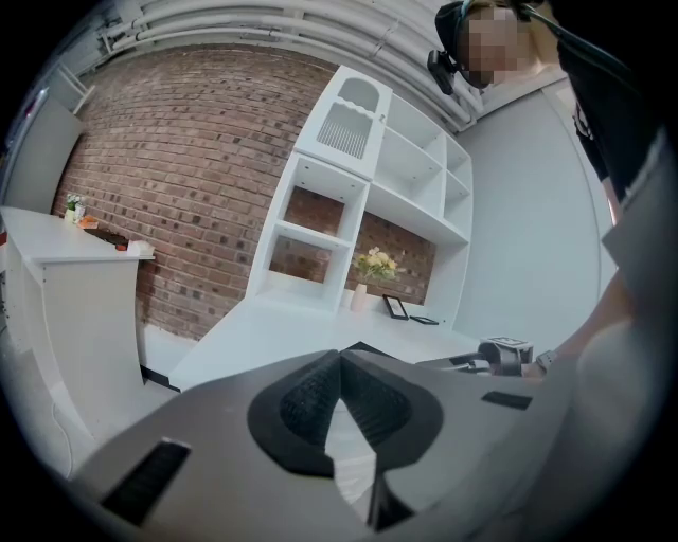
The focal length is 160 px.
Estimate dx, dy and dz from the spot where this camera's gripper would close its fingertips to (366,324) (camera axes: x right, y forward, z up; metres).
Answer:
(0.091, 0.421, -0.136)

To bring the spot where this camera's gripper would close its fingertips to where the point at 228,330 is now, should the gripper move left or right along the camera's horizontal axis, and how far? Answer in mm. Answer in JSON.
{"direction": "left", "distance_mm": 195}

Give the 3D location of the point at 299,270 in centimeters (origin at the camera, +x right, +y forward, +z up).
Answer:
(-18.9, 78.0, -0.3)

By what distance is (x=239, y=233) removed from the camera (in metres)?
0.679

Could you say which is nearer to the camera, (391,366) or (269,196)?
(391,366)

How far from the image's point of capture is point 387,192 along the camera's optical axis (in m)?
0.567

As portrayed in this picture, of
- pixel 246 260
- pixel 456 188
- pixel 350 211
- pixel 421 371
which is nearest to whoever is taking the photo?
pixel 421 371

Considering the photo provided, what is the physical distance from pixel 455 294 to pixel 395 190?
0.694 meters

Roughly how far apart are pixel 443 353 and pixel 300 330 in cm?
41.4

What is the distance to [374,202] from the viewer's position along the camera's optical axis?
685mm

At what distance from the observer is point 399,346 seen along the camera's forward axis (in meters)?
0.385

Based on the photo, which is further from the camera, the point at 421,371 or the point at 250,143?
the point at 250,143

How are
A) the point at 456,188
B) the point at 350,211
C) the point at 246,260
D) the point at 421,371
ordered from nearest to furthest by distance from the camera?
the point at 421,371
the point at 350,211
the point at 246,260
the point at 456,188

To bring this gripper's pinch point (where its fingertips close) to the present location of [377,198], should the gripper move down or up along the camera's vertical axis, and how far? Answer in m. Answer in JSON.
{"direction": "up", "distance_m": 0.360}

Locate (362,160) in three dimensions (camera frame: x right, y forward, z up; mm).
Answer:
(93, 508, 398)

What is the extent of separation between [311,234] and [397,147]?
2.079 ft

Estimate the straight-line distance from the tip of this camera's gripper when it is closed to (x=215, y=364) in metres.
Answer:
0.167

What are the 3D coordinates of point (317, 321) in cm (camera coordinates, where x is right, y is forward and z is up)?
(-5.6, 43.3, -14.4)

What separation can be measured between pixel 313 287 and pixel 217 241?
508 mm

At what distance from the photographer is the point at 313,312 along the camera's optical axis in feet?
1.628

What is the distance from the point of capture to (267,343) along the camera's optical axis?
24.2 centimetres

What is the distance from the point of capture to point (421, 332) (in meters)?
0.569

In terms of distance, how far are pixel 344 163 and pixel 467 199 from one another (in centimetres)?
82.8

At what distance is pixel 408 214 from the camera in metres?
0.693

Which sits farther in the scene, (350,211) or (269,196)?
(269,196)

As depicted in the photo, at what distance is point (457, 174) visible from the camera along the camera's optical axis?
85.0 cm

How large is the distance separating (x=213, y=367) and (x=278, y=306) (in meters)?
0.323
